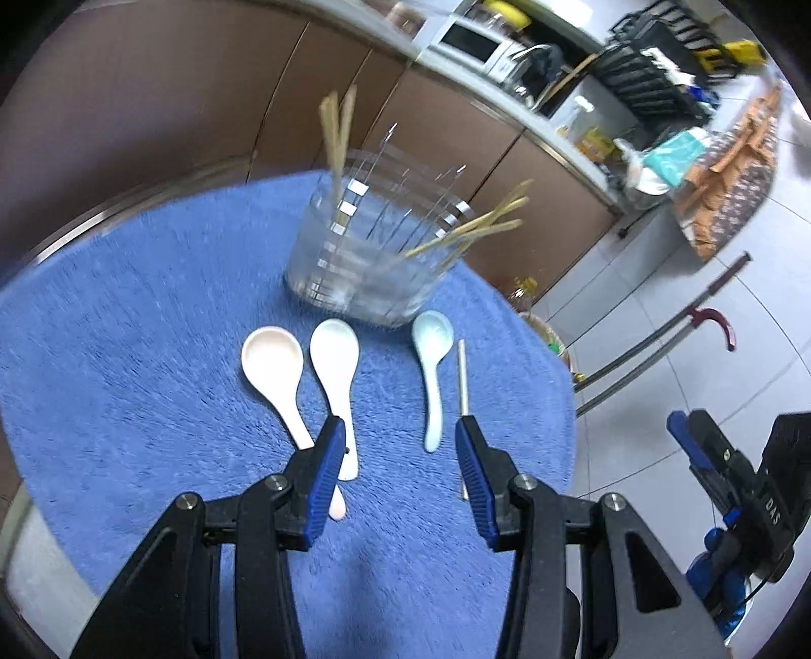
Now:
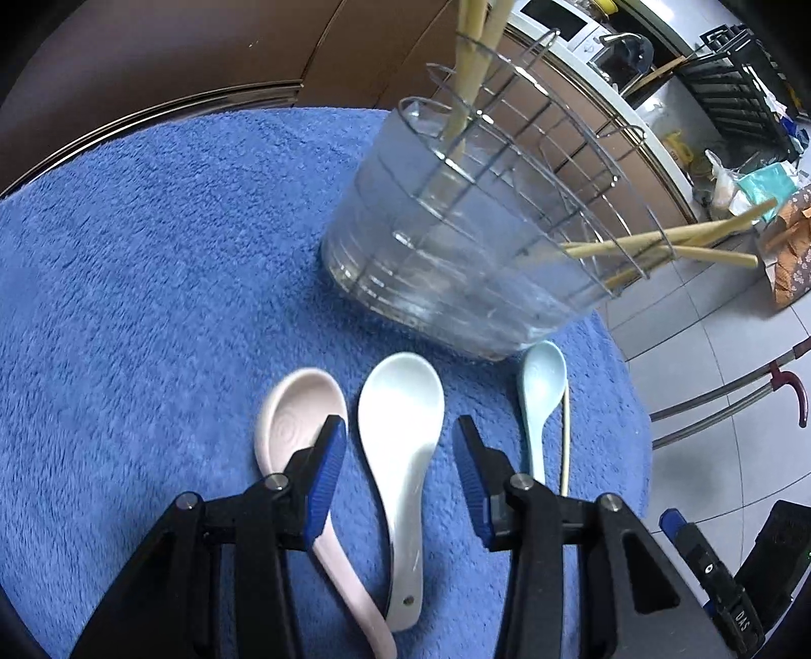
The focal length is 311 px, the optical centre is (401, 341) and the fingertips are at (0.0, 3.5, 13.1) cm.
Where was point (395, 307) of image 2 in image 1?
[327, 302]
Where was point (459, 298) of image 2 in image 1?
[359, 290]
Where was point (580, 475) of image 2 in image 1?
[482, 403]
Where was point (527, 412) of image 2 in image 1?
[422, 357]
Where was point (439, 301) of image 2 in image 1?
[349, 294]
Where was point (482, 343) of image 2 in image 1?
[381, 315]
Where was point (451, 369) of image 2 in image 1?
[367, 333]
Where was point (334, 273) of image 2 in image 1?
[293, 287]
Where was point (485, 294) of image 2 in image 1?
[374, 285]
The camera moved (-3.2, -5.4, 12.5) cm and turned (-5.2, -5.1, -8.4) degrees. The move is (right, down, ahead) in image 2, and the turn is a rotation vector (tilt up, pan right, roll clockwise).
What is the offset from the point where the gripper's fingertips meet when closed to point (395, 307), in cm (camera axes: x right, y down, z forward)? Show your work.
Same point in image 1: (327, 302)
Lens distortion: too large to triangulate
Depth ~ 15.4 cm
Right of the camera = (x - centre x) * depth / focal length = (395 - 401) * 15.4 / 311 = -0.3 cm
Down from the camera = (y - centre y) * depth / focal length = (307 - 341) * 15.4 / 311 = -1.7 cm
Offset = (right, down, depth) - fingertips = (-0.3, -1.7, 15.4) - (0.0, 3.5, 13.1) = (-0.3, -5.2, 2.3) cm
Between the fingers? no
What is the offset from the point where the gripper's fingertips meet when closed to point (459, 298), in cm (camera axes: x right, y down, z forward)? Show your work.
Same point in image 1: (359, 290)
Lens distortion: small
Without the rotation = (359, 290) rotated by (5.2, 5.1, 8.4) degrees = (396, 257)
Shift in x = 396 - 459 = -63 px
Pixels from centre = 396 - 401 = -5 px
Depth = (focal length * move right - pixels from centre * move ahead) / shift = (311 * (-3.2) - (-5) * 12.5) / (-63) = (-995.2 - (-62.5)) / (-63) = -932.7 / (-63) = 14.8 cm
Right of the camera = (x - centre x) * depth / focal length = (459 - 401) * 14.8 / 311 = 2.8 cm
Down from the camera = (y - centre y) * depth / focal length = (298 - 341) * 14.8 / 311 = -2.0 cm
Offset = (right, down, depth) - fingertips = (2.8, -2.0, 14.8) - (0.0, 3.5, 13.1) = (2.8, -5.5, 1.7) cm
Between the fingers? no
